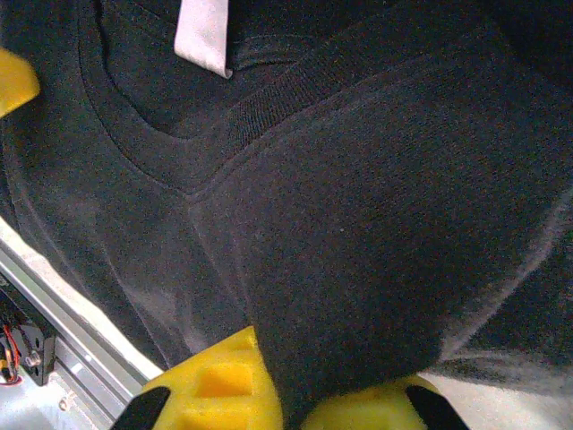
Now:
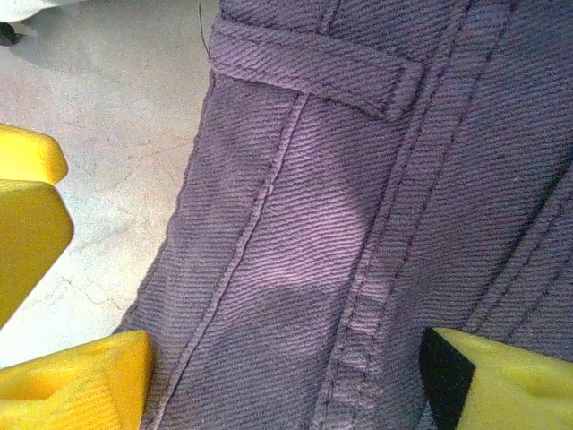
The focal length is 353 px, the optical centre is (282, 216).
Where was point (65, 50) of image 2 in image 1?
out of view
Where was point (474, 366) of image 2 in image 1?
on the gripper
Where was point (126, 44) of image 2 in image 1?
out of view
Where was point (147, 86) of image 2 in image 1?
out of view
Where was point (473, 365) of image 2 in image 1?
on the gripper
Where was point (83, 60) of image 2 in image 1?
out of view
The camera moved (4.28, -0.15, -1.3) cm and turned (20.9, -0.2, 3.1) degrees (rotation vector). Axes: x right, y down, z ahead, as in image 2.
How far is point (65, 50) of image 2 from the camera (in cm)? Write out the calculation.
Match in image 1: out of view, so can't triangulate
Estimated depth: about 24.5 cm
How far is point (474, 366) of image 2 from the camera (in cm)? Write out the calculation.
Match in image 1: it moves with the camera, so can't triangulate
Estimated depth: about 7.0 cm
